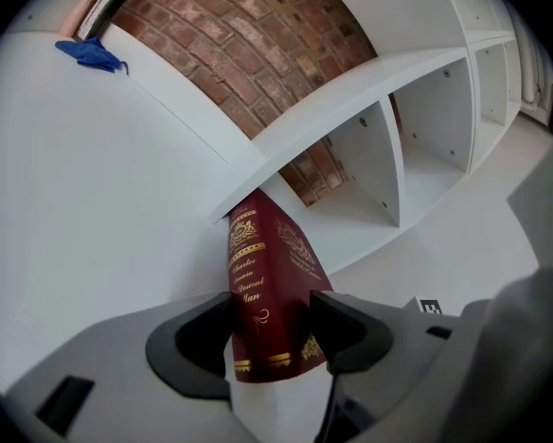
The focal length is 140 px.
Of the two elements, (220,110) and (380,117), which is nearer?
(380,117)

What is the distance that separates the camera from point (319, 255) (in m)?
0.344

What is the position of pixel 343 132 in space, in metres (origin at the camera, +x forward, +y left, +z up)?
(0.238, -0.129, 0.173)

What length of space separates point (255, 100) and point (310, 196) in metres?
0.371

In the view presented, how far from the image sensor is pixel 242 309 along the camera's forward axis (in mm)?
85

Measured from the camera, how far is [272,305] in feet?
0.261

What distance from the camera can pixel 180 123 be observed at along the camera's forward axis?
0.249 metres

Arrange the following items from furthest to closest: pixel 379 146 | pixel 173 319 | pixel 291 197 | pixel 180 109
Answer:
pixel 291 197
pixel 180 109
pixel 379 146
pixel 173 319

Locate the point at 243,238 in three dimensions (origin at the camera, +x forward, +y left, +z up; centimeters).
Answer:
(11.5, 2.7, -1.4)

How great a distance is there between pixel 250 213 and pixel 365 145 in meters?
0.214

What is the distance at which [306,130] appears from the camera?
4.99 inches

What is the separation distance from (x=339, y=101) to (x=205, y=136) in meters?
0.296

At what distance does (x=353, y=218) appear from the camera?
335mm

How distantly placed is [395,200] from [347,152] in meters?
0.152

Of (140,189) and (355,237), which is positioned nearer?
(140,189)

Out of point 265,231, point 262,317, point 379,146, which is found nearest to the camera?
point 262,317

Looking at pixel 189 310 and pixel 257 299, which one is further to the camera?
pixel 257 299

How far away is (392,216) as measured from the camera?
0.256 meters

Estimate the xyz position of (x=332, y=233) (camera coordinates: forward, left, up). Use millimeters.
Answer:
(353, -145, -30)

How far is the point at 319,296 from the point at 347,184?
0.414 meters

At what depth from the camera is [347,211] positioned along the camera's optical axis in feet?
1.168

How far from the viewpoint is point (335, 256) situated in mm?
316

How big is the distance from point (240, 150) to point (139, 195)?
251mm
